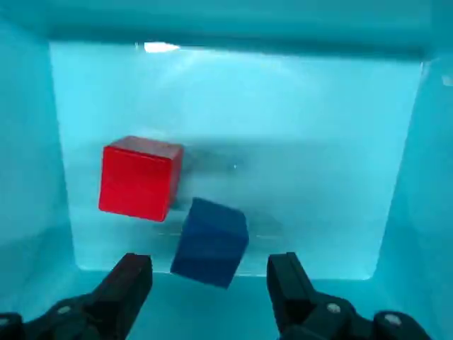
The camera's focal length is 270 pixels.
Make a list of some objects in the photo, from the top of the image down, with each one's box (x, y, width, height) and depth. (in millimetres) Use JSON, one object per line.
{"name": "red cube", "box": [99, 136, 84, 86], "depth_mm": 191}
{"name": "blue cube", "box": [171, 198, 78, 90], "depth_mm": 206}

